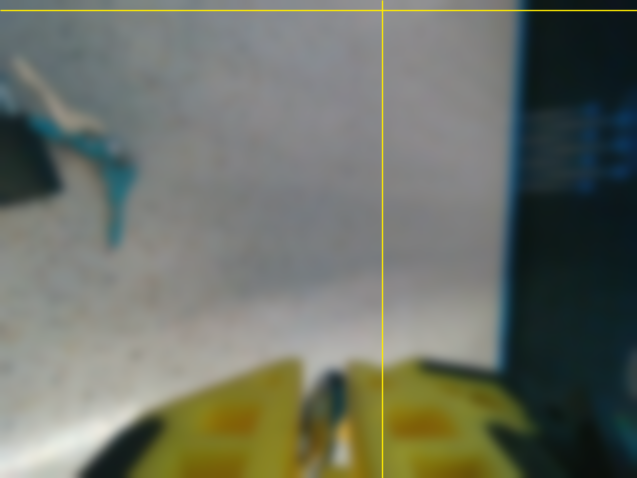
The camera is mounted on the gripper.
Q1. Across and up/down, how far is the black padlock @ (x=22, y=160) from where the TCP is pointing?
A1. 10.1 centimetres to the left / 3.8 centimetres up

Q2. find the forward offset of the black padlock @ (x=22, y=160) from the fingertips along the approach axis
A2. ~5.6 centimetres

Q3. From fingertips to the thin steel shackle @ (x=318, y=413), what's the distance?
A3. ~3.2 centimetres

